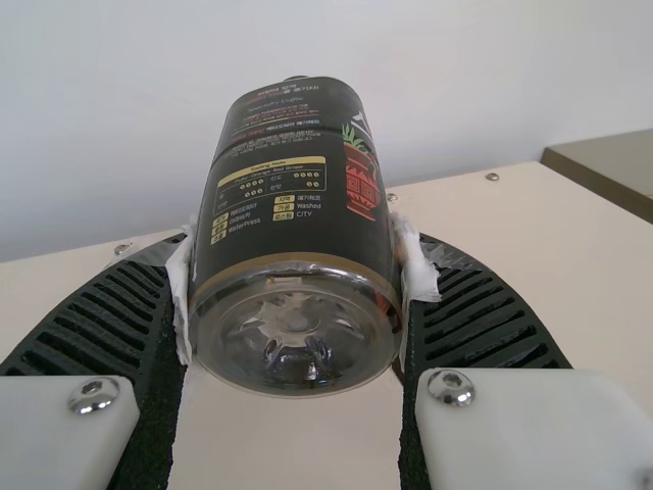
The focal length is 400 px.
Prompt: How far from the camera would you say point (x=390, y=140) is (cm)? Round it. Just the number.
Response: 47

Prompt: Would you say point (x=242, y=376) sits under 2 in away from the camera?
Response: no

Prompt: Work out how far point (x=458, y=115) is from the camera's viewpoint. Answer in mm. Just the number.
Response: 481

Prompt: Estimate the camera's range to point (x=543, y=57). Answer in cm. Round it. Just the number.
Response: 48

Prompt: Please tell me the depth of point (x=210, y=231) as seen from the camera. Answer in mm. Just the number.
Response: 103

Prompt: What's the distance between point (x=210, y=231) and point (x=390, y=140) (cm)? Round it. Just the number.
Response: 39

